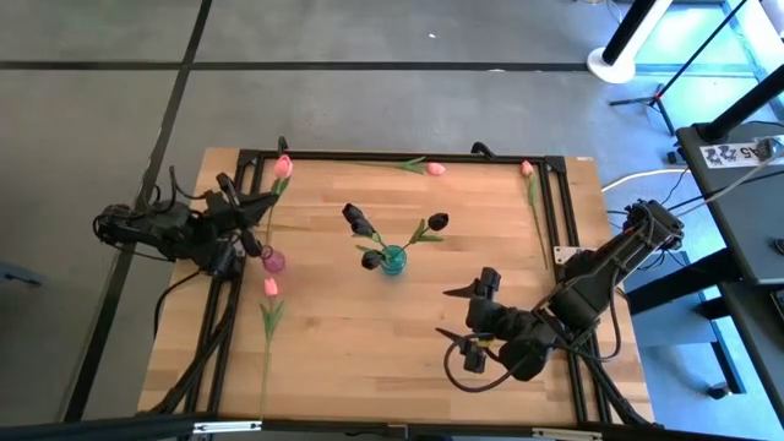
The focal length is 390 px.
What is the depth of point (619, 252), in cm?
61.1
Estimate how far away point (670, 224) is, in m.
0.67
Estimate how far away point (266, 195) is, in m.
0.81
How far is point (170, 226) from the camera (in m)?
0.69
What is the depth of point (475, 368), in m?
0.65
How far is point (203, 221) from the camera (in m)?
0.77
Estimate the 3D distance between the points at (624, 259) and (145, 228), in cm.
88.3
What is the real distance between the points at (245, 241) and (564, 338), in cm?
58.1
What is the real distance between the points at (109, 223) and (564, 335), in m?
0.93
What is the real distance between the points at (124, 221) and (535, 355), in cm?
84.3
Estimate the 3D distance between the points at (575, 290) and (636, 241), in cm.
13.4
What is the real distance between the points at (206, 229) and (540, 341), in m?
0.63
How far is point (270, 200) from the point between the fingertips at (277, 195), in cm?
2.0
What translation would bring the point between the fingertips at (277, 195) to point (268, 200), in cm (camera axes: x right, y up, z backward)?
-1.4, -1.1, 1.2
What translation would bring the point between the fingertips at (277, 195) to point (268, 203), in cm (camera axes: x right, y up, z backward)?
-1.4, -1.8, 1.1
